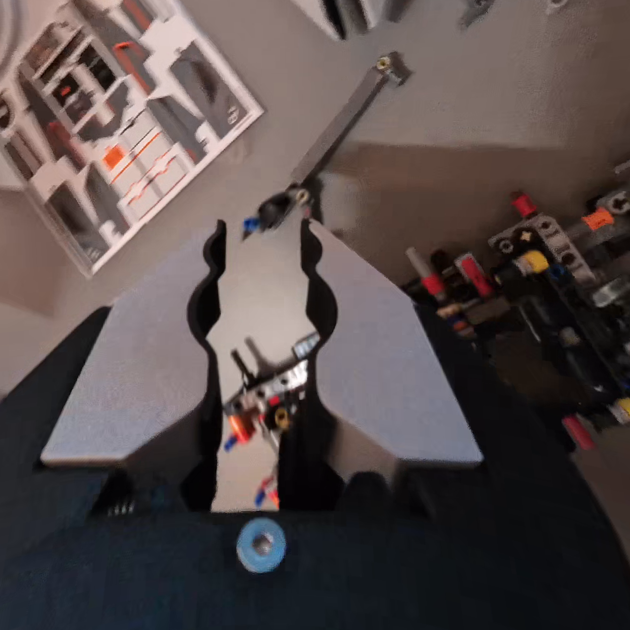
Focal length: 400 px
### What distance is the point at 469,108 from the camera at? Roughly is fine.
approximately 19 cm

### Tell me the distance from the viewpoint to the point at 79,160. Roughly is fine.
approximately 24 cm

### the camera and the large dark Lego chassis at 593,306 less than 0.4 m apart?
yes

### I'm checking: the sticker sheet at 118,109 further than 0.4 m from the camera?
no

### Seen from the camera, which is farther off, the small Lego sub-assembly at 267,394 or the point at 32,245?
the point at 32,245

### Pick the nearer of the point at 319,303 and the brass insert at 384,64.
the point at 319,303

